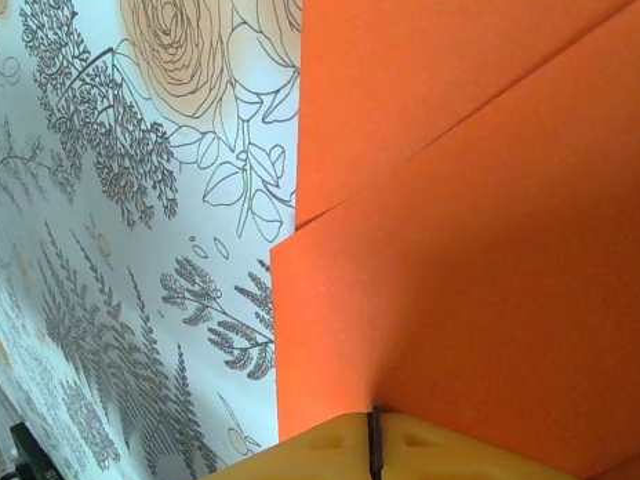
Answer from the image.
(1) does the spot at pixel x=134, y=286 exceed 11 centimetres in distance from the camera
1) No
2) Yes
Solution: 2
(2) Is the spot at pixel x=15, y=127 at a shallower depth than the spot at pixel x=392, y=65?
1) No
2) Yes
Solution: 1
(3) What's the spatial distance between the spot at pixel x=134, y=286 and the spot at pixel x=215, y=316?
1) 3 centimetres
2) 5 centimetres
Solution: 2
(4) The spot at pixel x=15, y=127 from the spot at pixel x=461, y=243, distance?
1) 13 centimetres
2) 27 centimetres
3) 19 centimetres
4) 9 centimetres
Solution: 3
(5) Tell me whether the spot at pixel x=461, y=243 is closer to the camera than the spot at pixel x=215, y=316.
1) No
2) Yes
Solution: 2
